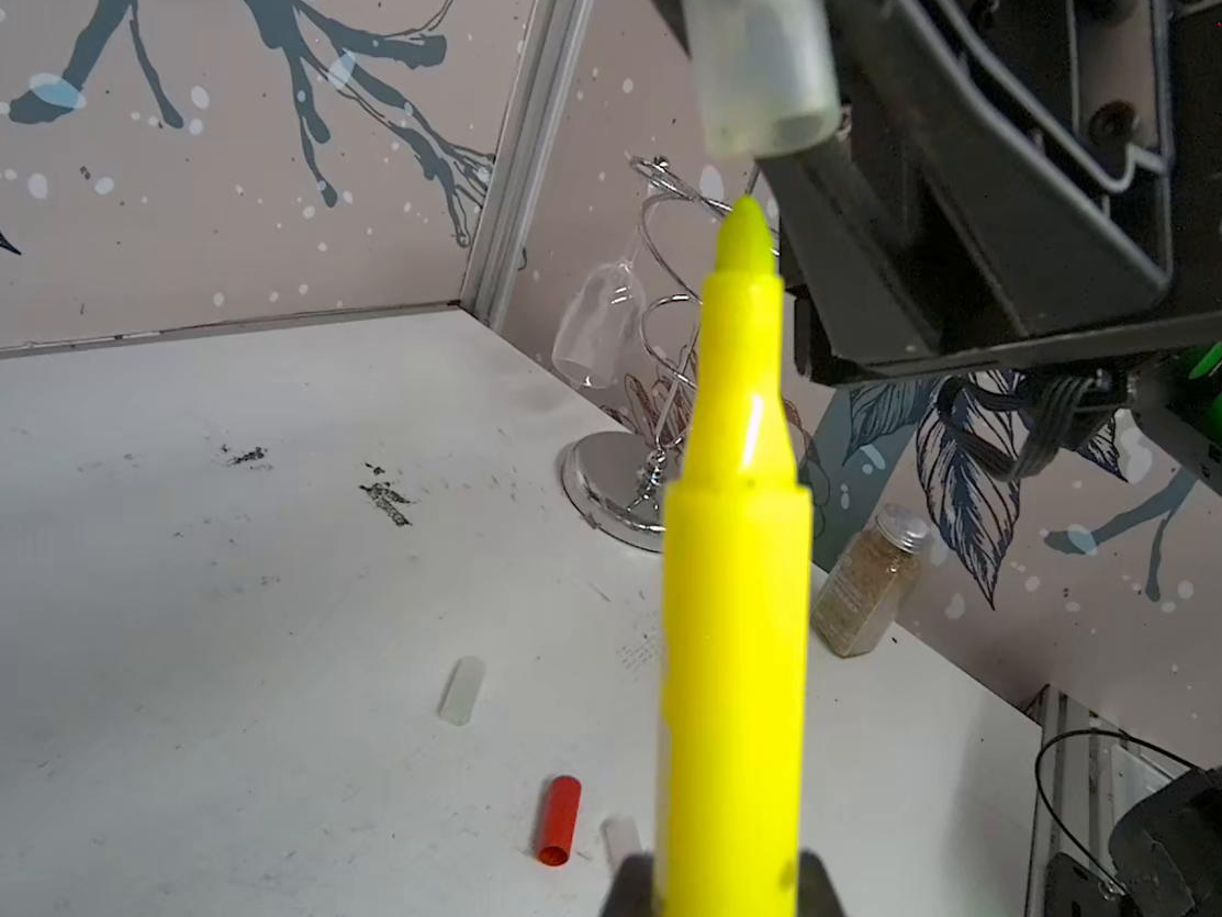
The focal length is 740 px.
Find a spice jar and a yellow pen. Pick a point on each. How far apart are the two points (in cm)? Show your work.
Spice jar: pixel (877, 568), depth ≈ 57.2 cm
Yellow pen: pixel (738, 509), depth ≈ 6.5 cm
Difference in the image plane ≈ 14.2 cm
Depth difference = 57.2 - 6.5 = 50.7 cm
Total distance = √(difference in the image plane² + depth difference²) = √(14.2² + 50.7²) = 52.7 cm
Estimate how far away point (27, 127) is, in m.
0.472
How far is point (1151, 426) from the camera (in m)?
0.236
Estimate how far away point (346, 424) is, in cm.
57.0
